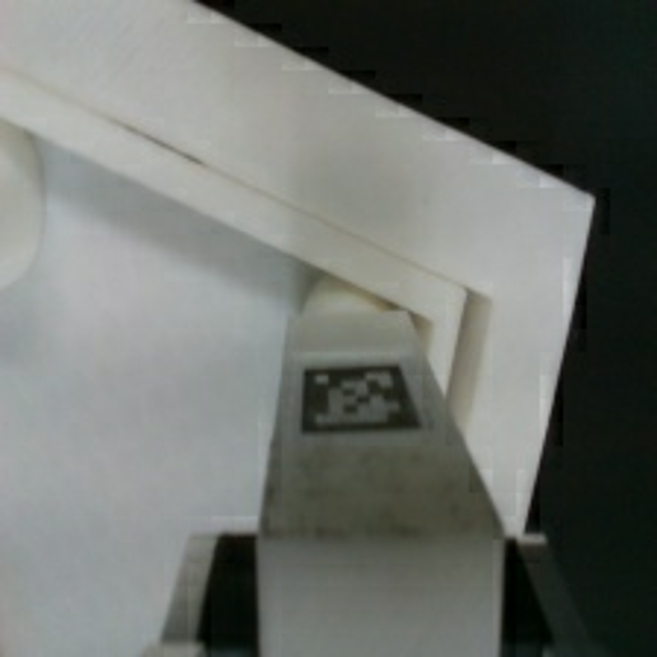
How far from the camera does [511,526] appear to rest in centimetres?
12.6

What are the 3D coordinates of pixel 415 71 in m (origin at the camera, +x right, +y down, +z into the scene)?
(0.024, -0.041, 0.135)

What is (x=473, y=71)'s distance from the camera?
0.135 m

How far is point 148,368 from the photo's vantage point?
15.0cm

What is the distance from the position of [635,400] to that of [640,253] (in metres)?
0.027

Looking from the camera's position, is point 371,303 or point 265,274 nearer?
point 371,303

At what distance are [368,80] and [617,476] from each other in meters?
0.108

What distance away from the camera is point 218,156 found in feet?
0.375

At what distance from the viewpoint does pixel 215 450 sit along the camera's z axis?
0.153 m

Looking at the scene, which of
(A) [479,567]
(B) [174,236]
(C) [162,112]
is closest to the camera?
(A) [479,567]

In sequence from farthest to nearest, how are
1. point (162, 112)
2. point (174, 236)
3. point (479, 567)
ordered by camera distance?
point (174, 236) > point (162, 112) > point (479, 567)

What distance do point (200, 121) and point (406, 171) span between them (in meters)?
0.051

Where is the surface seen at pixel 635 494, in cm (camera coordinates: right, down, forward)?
(9.9, 3.2, 15.2)

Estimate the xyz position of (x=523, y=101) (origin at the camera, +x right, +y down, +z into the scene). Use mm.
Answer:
(55, -36, 136)

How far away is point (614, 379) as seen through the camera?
14.7cm

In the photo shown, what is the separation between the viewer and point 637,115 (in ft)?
0.443

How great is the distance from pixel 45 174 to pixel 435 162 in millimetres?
117

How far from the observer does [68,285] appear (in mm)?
147

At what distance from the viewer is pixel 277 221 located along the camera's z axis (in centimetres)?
11.6

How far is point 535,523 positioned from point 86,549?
0.153 meters

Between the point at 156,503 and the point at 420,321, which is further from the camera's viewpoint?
the point at 156,503

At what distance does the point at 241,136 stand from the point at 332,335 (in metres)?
0.038

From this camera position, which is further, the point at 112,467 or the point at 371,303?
the point at 112,467
